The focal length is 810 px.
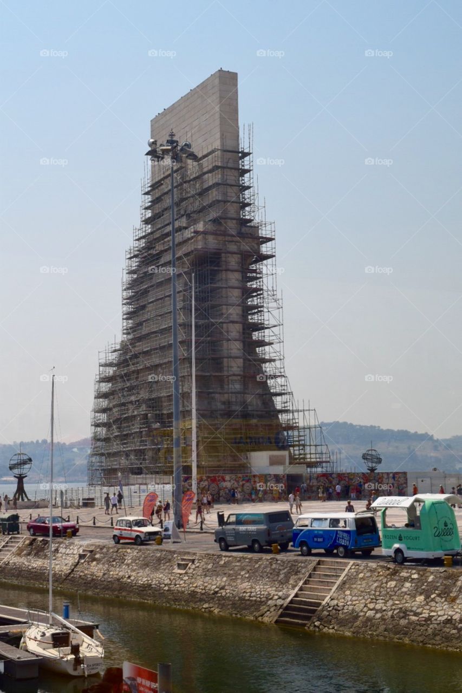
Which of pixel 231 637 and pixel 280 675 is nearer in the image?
pixel 280 675

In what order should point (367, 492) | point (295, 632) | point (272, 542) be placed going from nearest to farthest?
point (295, 632) → point (272, 542) → point (367, 492)

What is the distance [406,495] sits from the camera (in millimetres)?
64875

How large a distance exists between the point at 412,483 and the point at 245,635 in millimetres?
43054

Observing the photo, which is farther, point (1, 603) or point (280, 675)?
point (1, 603)

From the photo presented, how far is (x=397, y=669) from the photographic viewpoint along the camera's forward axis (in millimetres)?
23047

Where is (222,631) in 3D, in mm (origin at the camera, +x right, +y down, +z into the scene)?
(-312, 10263, 29125)

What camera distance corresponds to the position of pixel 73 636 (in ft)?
83.0

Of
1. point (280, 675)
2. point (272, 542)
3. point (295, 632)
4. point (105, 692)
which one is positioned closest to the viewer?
point (105, 692)

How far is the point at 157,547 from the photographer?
131 feet

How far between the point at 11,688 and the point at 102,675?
2.64 meters

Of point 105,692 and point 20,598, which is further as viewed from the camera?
point 20,598

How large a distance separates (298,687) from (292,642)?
4635 millimetres

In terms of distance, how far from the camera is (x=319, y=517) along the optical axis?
33406 millimetres

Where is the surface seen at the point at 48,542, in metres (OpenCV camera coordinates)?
(-10.88, 11.70, 48.12)

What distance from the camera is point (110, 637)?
29.0m

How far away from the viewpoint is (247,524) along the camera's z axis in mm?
36625

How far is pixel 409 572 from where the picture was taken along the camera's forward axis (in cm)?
2772

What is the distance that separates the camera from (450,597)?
25.7 metres

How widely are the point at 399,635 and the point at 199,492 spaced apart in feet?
141

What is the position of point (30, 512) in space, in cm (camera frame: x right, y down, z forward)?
(-1771, 1468, 7119)

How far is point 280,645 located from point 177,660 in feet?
11.2

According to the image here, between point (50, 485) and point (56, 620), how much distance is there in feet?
19.9
